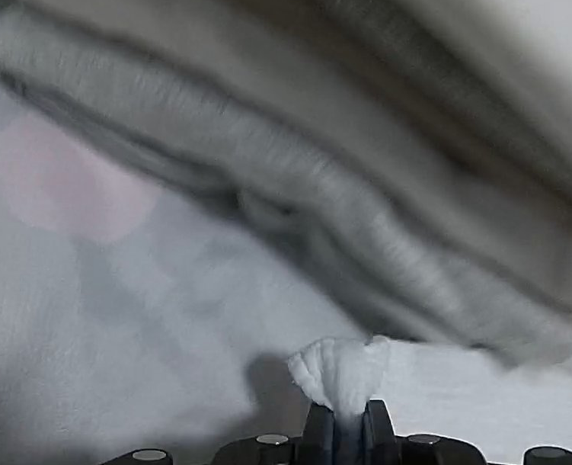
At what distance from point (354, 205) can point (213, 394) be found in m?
0.074

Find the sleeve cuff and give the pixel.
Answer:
(343,369)

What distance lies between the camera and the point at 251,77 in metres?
0.161

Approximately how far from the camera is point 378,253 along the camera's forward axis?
0.558ft

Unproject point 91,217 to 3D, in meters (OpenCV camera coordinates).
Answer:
(-0.068, -0.006, 0.191)

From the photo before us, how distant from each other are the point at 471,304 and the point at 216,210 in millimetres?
98

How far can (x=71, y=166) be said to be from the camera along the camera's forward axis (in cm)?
19.7

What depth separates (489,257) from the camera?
160 millimetres

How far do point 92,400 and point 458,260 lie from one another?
0.119 m

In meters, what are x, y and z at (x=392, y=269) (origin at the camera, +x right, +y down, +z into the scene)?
(0.032, 0.011, 0.170)

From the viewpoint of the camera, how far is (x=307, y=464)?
0.102m

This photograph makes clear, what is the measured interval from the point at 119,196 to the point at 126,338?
5.3 cm

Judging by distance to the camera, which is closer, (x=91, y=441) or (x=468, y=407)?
(x=91, y=441)

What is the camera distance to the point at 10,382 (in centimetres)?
15.2

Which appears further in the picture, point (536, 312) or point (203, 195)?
point (203, 195)

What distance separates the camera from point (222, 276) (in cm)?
19.7

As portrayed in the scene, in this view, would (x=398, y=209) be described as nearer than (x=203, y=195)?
Yes

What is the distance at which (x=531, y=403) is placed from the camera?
0.197 m
